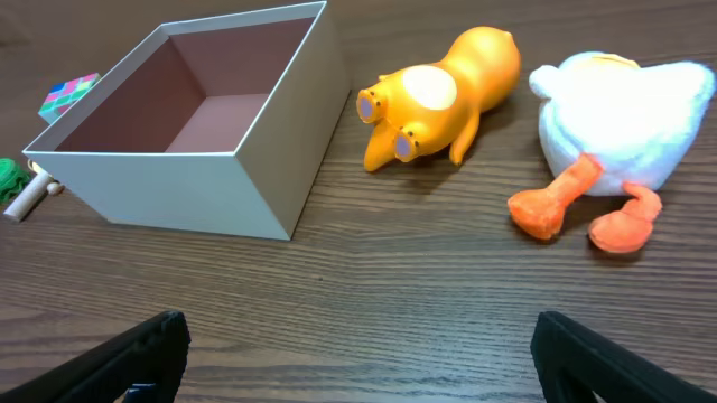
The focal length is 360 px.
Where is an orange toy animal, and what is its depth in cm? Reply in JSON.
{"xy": [440, 97], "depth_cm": 24.5}
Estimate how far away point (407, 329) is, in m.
0.21
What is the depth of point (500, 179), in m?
0.27
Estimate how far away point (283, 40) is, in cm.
35.8
